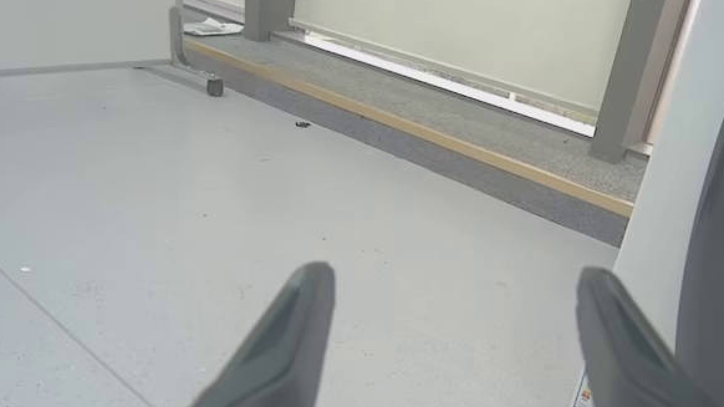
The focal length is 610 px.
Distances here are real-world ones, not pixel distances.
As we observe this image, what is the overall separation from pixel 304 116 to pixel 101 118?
528 mm

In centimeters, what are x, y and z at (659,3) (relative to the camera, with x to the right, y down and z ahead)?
(62.1, -42.4, 122.3)

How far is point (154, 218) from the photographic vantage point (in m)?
1.269

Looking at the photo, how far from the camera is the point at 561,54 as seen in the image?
4.983ft

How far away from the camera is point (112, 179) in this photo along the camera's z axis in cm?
141.1

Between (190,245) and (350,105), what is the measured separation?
0.707 meters

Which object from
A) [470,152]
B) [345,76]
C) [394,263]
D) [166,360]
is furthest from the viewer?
[345,76]

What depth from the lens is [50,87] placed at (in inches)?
77.91

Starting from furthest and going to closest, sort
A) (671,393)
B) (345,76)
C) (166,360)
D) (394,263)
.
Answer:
(345,76), (394,263), (166,360), (671,393)

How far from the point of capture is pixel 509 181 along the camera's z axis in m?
1.443

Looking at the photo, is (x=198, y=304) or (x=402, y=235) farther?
(x=402, y=235)

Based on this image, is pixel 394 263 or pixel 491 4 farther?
pixel 491 4

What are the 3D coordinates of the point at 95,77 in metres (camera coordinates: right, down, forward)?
(-0.837, -0.397, 2.126)

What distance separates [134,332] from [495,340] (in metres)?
0.530

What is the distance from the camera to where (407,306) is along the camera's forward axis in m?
1.039

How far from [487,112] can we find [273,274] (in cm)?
83.6

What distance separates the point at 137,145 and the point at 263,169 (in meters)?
0.329

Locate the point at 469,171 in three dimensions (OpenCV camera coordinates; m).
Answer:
(0.265, -0.079, 1.527)

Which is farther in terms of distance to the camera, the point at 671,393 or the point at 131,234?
the point at 131,234

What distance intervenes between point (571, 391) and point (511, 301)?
23.4 centimetres

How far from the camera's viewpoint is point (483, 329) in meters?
0.986

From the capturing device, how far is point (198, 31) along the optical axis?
218.2cm

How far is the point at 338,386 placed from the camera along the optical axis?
2.816 feet
